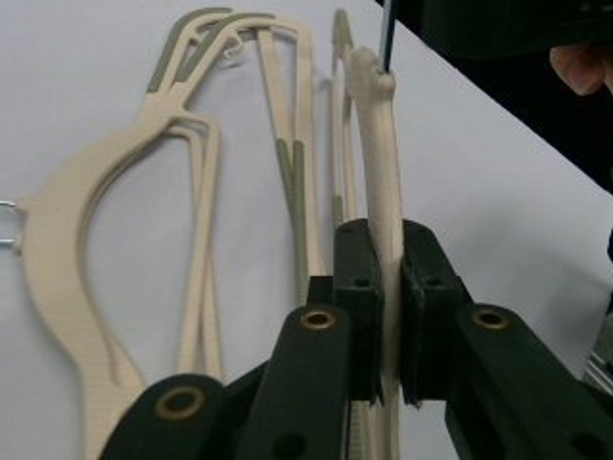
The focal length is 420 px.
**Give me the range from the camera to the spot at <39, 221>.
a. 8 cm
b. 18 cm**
b

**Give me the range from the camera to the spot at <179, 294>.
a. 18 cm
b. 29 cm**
a

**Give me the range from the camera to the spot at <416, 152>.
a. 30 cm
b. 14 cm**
a

